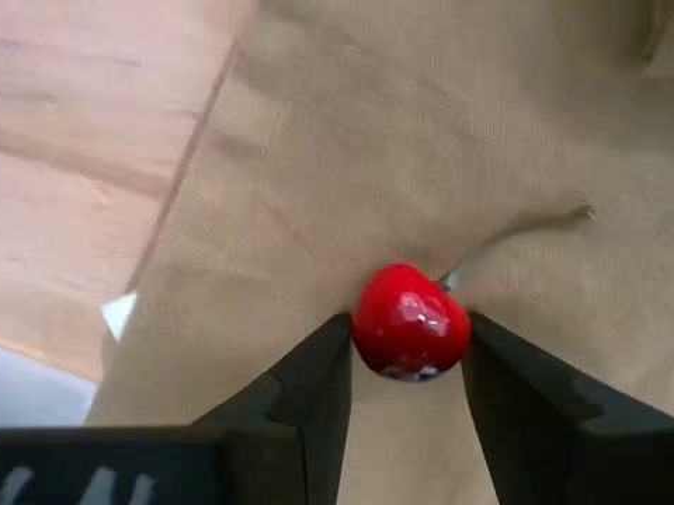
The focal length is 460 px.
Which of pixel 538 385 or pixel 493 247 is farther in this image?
pixel 493 247

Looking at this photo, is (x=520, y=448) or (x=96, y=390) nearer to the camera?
(x=520, y=448)

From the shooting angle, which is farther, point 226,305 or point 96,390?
point 96,390

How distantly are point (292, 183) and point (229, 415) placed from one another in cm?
5.2

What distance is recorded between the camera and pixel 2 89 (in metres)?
0.109

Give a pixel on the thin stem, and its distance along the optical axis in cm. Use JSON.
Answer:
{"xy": [516, 230], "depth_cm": 9.4}

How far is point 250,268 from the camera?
10.9cm

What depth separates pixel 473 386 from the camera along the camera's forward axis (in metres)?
0.093

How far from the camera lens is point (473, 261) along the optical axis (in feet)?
0.325

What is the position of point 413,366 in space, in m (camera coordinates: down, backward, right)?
(0.024, -0.096, 0.016)

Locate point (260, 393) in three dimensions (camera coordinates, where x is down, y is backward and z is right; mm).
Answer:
(21, -68, -11)

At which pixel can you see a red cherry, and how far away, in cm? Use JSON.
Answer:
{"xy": [412, 323], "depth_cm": 9.3}

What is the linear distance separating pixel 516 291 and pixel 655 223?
0.031 m

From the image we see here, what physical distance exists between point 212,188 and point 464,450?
0.306ft

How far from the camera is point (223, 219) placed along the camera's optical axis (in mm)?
106

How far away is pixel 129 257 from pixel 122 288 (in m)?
0.011

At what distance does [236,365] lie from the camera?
0.405 feet

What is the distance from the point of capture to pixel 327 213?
100 mm

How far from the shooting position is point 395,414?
4.62 inches
